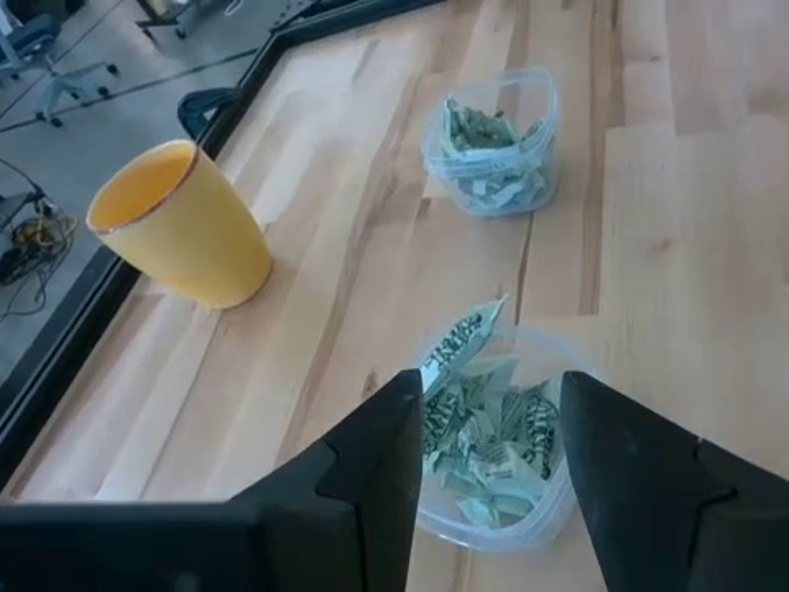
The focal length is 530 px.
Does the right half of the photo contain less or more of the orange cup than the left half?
Less

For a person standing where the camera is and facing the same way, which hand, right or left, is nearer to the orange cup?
Left

